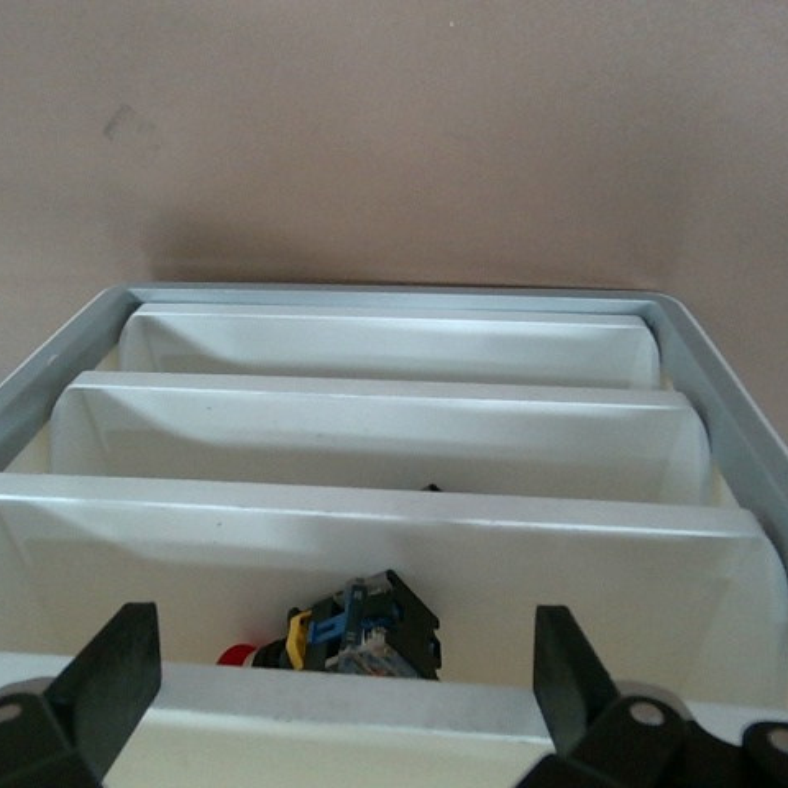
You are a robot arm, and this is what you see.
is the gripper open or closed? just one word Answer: open
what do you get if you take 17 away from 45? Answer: 45 minus 17 is 28.
What move in the plane normal to the approach direction makes the tool tip face the drawer fronts at (x=403, y=419) head-on in meters? Answer: Translate 0.016m to the right and 0.046m up.
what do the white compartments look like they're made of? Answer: smooth white plastic
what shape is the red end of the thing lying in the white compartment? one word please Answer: round
The drawer fronts at (x=403, y=419): still ahead of the fingertips after they advance 0.06m in the direction they face? Answer: Yep.
